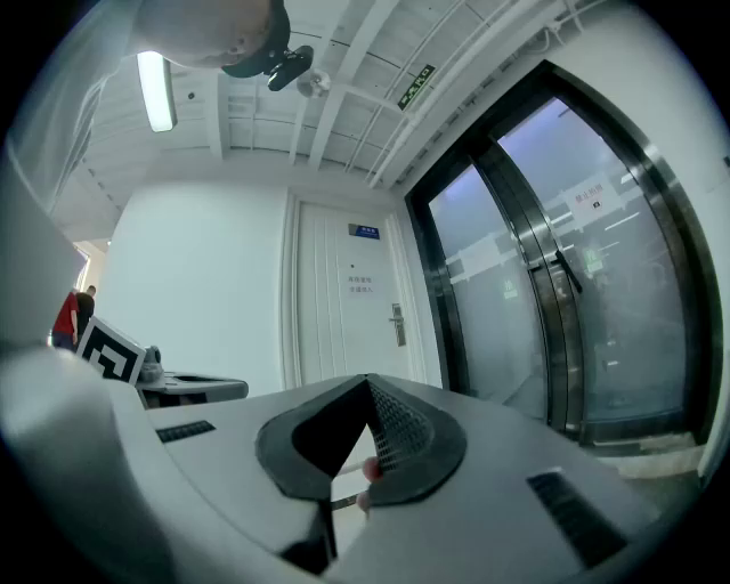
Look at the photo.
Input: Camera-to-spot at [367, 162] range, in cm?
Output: 153.1 cm
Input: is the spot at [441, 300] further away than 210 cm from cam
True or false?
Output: false
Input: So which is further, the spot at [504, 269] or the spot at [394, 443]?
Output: the spot at [504, 269]
